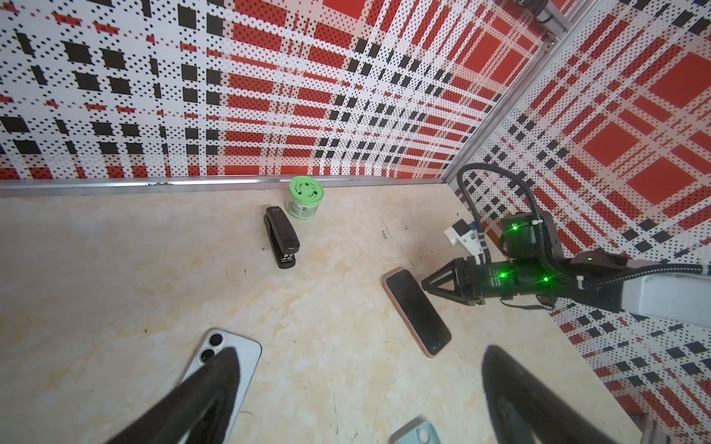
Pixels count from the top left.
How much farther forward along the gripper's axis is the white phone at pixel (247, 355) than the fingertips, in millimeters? The forward distance from the fingertips along the approach axis to the white phone at pixel (247, 355) is 153 millimeters.
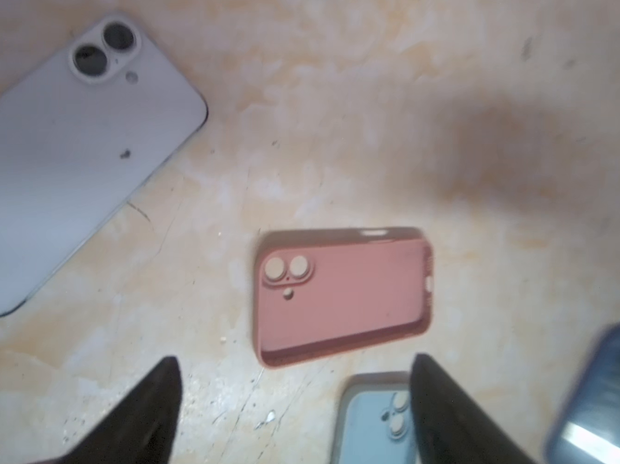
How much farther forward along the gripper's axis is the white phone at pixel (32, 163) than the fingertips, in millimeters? The forward distance from the fingertips along the approach axis to the white phone at pixel (32, 163) is 83 millimeters.
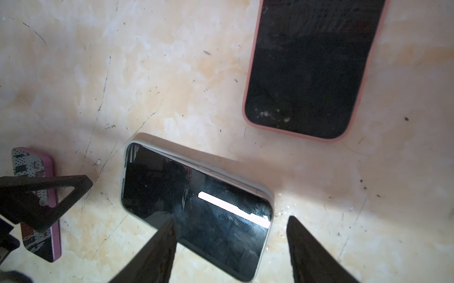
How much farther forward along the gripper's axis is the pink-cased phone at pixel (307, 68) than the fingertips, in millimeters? The forward distance from the fingertips along the approach axis to the pink-cased phone at pixel (307, 68) is 51 millimeters.
